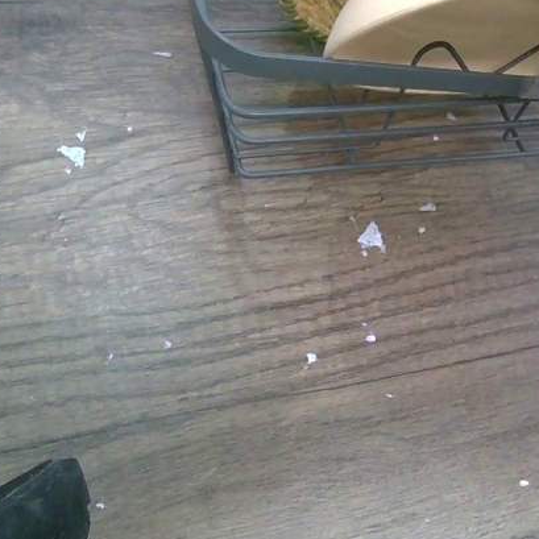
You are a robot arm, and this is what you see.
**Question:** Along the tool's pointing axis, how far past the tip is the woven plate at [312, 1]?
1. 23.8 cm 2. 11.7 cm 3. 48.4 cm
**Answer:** 1

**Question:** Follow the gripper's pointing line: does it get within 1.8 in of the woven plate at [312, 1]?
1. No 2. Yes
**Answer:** 1

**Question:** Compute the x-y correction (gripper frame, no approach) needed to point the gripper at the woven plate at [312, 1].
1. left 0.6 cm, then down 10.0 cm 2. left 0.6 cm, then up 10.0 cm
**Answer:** 2

